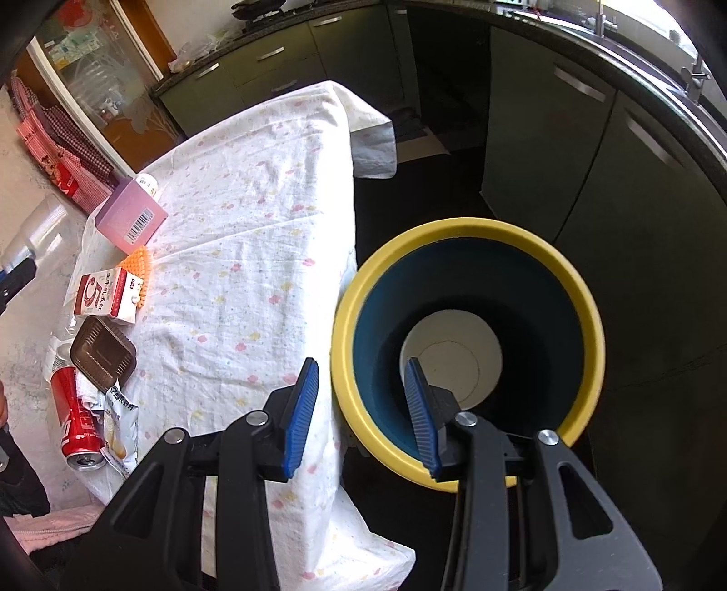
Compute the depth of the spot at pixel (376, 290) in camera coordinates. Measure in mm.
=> 252 mm.
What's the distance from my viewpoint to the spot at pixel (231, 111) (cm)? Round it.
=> 116 cm.
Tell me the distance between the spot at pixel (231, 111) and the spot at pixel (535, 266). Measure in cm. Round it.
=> 162 cm.
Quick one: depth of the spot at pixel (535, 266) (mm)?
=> 226 mm.
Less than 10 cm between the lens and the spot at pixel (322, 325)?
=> No.
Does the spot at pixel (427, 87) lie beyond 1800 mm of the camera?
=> No.
